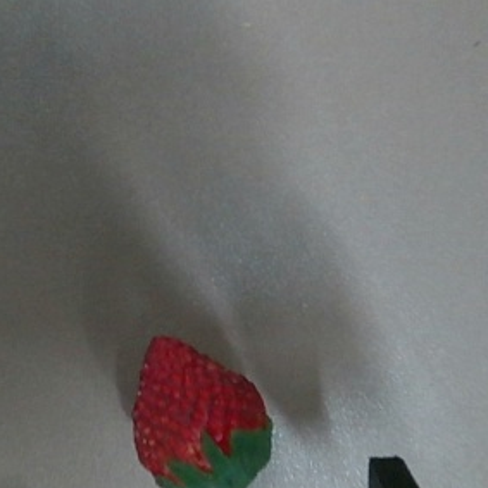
* **depth to the strawberry @ (200, 416):** 0.14 m
* **the strawberry @ (200, 416) width:** 0.03 m
